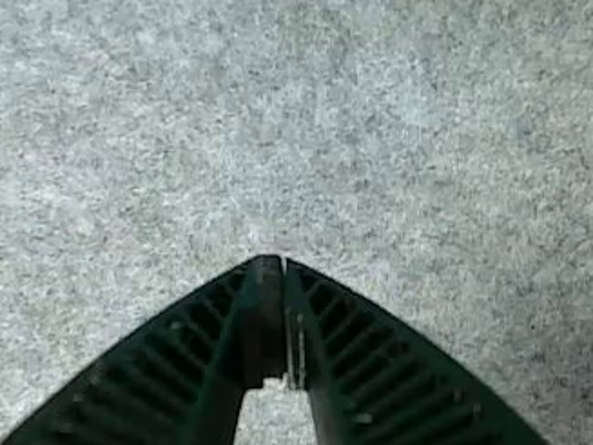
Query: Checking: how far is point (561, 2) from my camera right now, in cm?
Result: I'd say 16.9 cm.
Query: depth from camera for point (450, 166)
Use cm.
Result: That's 18.5 cm.
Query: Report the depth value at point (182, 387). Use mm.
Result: 102 mm from the camera.
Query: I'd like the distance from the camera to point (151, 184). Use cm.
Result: Point (151, 184) sits about 18.9 cm away.
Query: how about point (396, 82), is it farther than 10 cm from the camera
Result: Yep
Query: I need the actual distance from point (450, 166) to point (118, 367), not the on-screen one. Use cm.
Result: 10.4 cm or so.
